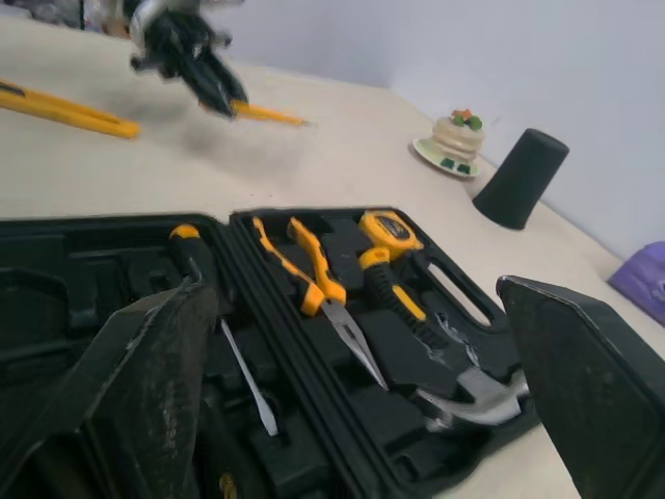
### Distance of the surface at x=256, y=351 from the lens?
9.0 inches

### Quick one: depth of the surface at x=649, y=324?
18.5 inches

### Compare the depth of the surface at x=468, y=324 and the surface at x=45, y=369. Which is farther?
the surface at x=468, y=324

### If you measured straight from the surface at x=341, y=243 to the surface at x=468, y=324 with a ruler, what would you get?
4.6 inches

